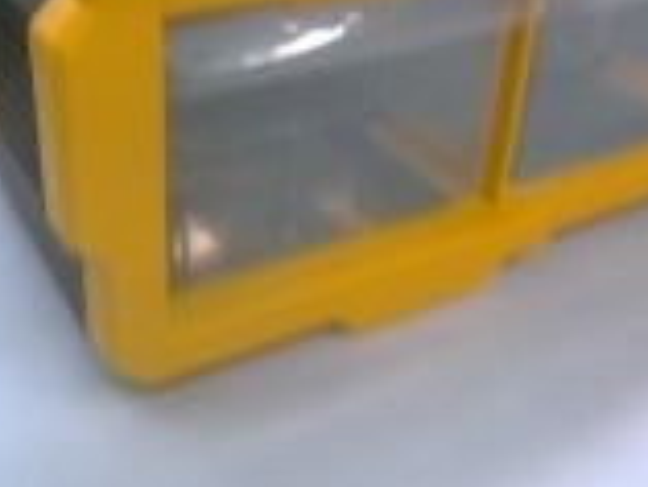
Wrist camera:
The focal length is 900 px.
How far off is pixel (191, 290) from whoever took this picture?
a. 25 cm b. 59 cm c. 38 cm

a. 25 cm

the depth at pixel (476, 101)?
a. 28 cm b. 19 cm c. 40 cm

a. 28 cm

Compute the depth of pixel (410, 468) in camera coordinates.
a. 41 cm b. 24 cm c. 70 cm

b. 24 cm

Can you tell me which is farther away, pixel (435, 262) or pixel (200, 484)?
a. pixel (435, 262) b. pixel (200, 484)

a. pixel (435, 262)

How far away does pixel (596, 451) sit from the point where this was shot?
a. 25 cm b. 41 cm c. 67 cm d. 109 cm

a. 25 cm

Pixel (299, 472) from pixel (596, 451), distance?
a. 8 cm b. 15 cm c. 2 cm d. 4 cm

a. 8 cm

